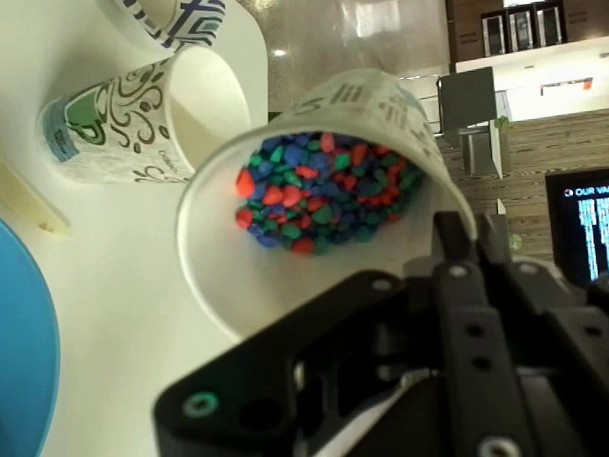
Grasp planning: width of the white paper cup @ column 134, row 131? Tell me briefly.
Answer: Best guess: 67 millimeters.
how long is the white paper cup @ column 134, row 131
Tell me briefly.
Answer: About 126 millimeters, I think.
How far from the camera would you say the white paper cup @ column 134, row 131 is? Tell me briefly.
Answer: Estimated at 308 millimeters.
